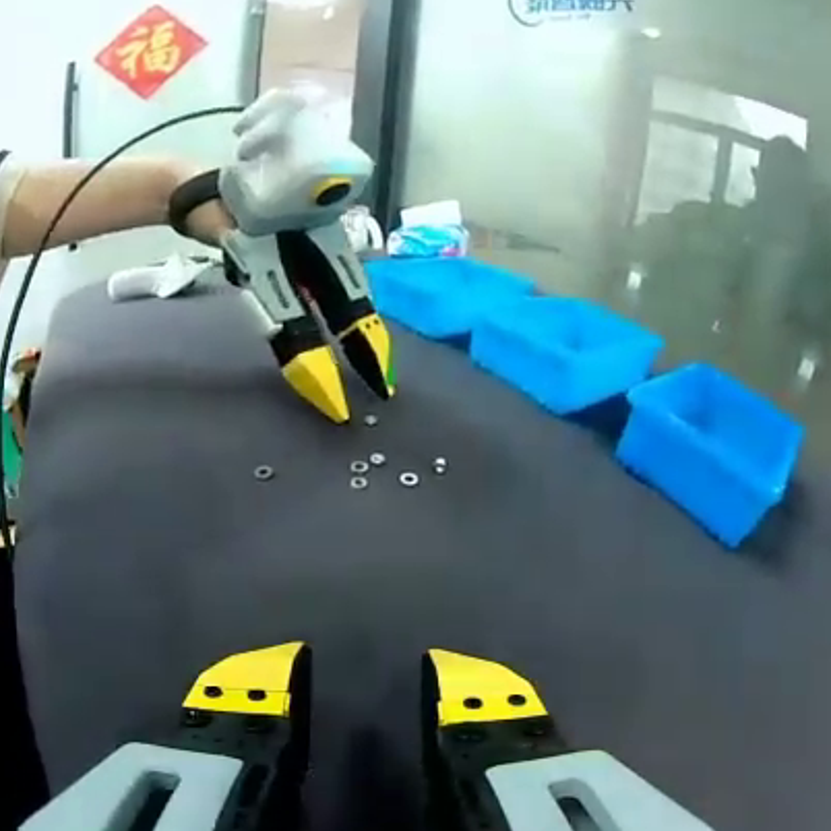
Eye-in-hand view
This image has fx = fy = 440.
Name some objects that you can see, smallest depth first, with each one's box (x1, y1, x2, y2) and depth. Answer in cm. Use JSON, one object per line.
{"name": "blue plastic bin", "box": [616, 364, 804, 548], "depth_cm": 19.6}
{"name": "blue plastic bin", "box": [469, 298, 664, 416], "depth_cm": 27.7}
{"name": "blue plastic bin", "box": [366, 258, 533, 339], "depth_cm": 38.2}

